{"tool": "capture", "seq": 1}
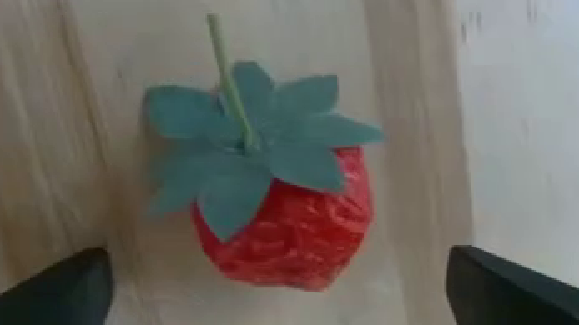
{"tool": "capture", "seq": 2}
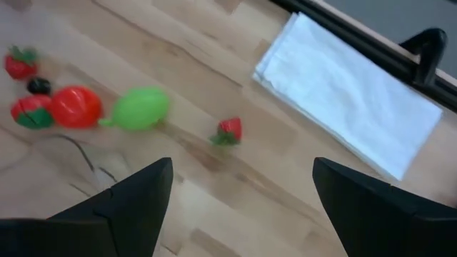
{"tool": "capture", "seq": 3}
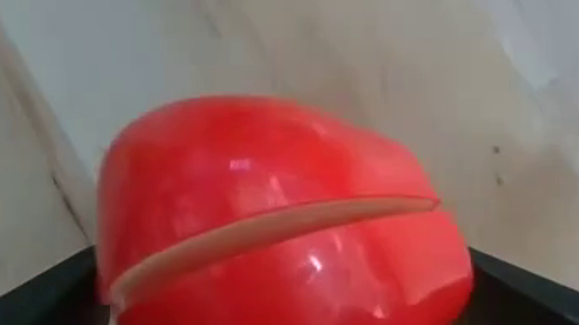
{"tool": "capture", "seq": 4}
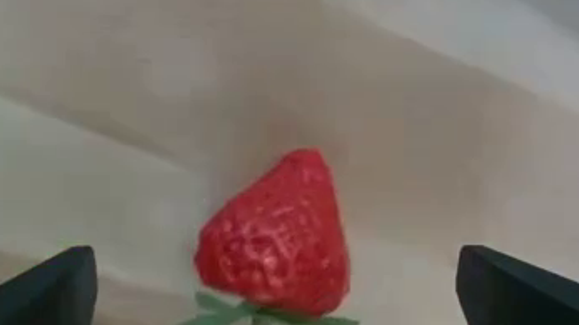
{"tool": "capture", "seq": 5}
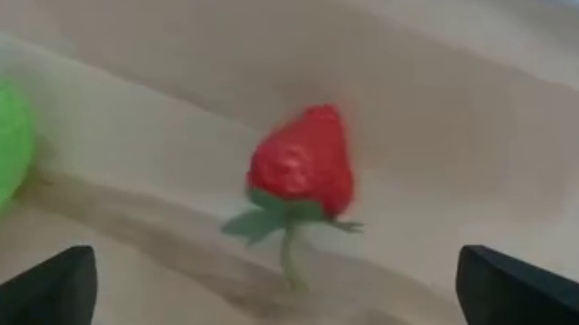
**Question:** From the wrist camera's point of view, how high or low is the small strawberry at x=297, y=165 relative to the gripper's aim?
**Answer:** Nudge it 0.7 centimetres up.

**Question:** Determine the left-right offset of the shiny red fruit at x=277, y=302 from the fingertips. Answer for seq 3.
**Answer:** Probably 0.6 centimetres to the left.

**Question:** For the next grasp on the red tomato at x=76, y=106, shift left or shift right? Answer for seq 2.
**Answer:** Left, no doubt.

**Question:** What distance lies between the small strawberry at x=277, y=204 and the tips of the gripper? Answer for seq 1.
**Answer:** The gap is 2.1 centimetres.

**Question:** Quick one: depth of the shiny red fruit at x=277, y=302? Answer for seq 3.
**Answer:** Around 6.6 centimetres.

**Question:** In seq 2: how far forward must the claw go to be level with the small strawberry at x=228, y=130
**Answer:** It's 16.4 centimetres.

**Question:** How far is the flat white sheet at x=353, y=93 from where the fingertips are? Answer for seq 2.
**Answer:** Around 26.6 centimetres, I'd say.

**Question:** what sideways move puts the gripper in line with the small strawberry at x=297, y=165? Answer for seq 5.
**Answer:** 0.5 centimetres to the right to line up with the small strawberry at x=297, y=165.

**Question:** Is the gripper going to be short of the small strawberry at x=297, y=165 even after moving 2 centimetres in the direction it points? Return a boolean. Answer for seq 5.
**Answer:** True

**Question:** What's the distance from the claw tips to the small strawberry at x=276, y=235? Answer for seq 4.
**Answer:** I estimate 1.2 centimetres.

